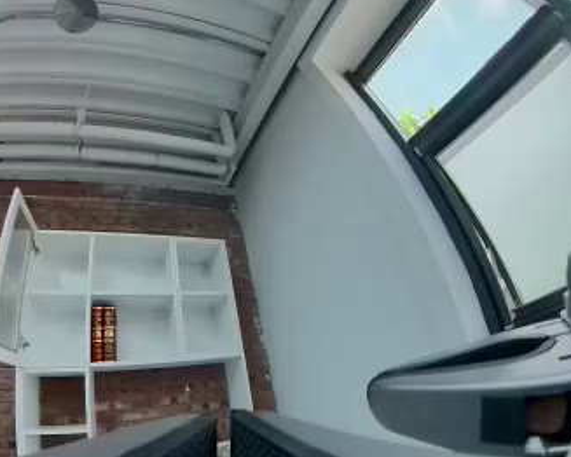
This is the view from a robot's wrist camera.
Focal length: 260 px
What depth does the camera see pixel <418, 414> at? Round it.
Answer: 0.1 m
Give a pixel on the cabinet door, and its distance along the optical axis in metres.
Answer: <9, 276>, 0.6 m
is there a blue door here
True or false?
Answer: False
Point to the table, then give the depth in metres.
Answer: Not found
